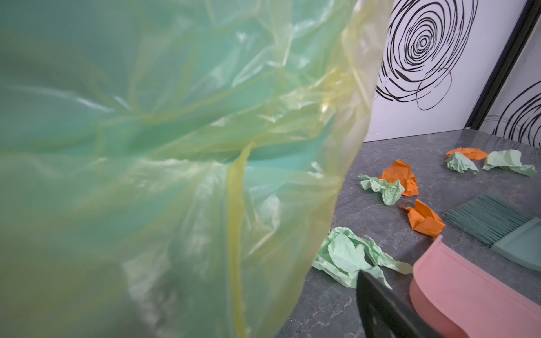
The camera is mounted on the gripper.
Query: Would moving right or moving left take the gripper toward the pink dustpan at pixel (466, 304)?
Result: right
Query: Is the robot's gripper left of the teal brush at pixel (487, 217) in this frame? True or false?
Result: True
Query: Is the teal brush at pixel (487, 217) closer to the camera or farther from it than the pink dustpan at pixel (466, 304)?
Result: farther
